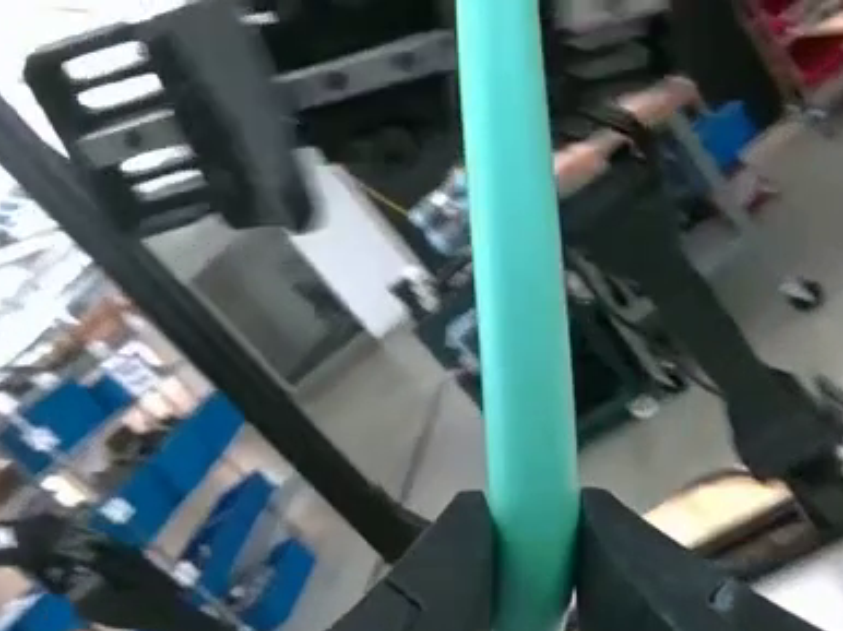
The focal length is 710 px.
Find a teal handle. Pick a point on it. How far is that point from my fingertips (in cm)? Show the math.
Where the fingertips would meet: pixel (525, 517), depth ≈ 10.9 cm
Teal handle: pixel (514, 228), depth ≈ 9.0 cm
Forward = object depth - fingertip depth = 9.0 - 10.9 = -1.9 cm
Right of the fingertips ≈ -0.3 cm
Down from the fingertips ≈ -4.0 cm
Straight-line distance = sqrt(forward^2 + right^2 + down^2) = sqrt((-1.9)^2 + (-0.3)^2 + (-4.0)^2) = 4.4 cm
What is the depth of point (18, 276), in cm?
372.5
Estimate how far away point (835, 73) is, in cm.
377.2
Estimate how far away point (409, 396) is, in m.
5.067
